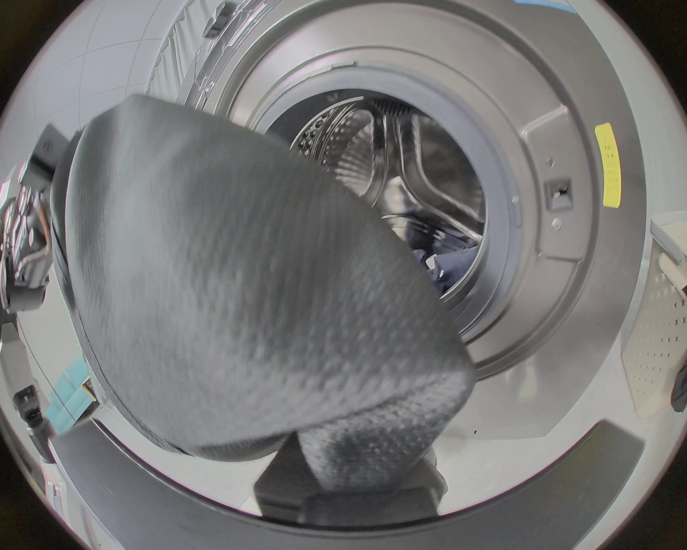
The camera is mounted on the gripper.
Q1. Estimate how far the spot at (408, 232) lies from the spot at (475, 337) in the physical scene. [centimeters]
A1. 33.6 centimetres

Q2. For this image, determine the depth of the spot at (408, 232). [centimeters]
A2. 44.6 centimetres

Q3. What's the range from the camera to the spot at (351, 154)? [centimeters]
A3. 40.7 centimetres

